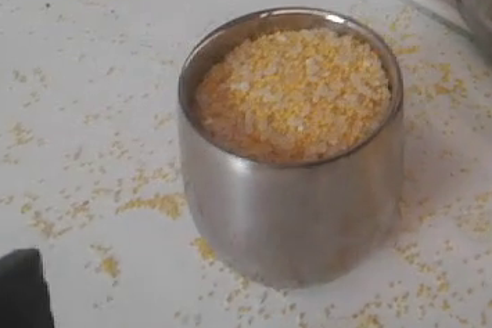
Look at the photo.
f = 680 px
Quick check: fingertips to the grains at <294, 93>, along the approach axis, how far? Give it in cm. roughly 9.4 centimetres
